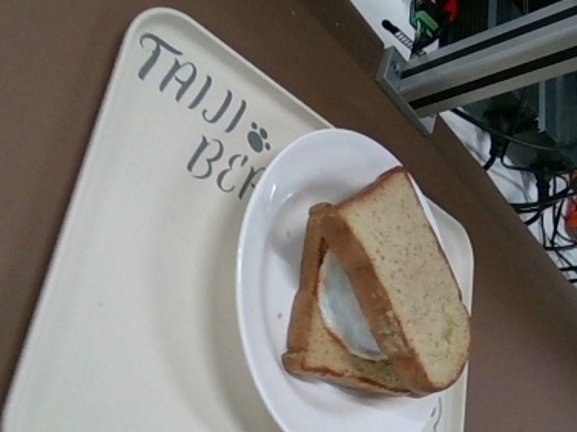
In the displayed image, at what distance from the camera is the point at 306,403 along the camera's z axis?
380 mm

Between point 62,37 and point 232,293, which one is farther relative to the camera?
point 232,293

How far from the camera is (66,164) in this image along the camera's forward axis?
299 millimetres

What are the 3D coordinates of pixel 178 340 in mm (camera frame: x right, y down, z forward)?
(-60, 69, 325)

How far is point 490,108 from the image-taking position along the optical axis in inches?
25.20

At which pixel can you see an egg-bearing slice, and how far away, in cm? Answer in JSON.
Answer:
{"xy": [336, 317], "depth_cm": 38.6}

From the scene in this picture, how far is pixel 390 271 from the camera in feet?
1.21

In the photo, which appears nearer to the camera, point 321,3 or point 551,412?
point 321,3

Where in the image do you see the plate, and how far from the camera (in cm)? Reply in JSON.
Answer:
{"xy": [267, 324], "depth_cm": 37.4}

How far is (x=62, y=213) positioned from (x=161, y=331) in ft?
0.26

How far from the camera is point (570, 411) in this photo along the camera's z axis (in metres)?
0.71

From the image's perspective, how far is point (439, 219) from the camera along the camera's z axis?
54.3 centimetres

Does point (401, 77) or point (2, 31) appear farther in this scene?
point (401, 77)

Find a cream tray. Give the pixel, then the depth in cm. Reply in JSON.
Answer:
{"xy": [129, 324], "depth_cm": 30.5}

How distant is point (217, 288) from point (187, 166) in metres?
0.07

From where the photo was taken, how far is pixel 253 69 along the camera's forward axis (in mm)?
394

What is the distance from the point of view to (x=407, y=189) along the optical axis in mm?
429

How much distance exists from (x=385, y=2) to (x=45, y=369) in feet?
1.44

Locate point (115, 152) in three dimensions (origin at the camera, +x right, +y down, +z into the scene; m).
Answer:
(-0.091, -0.033, 0.318)

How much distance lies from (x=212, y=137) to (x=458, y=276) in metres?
0.30
